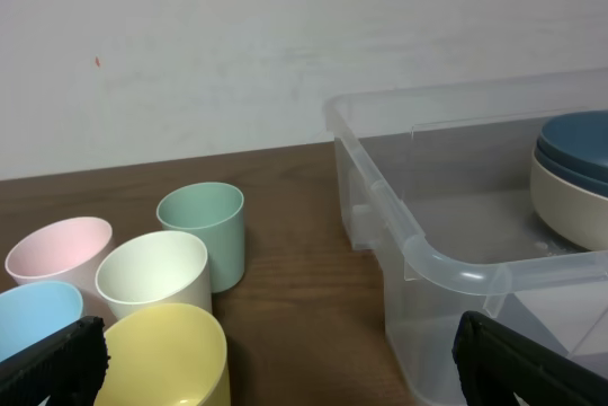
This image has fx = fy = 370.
Does dragging the yellow cup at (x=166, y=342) leftward take it away from the middle of the image? -> yes
Suppose the yellow cup gets flicked horizontally so it leaves the picture as soon as possible. Does it go left or right? -> left
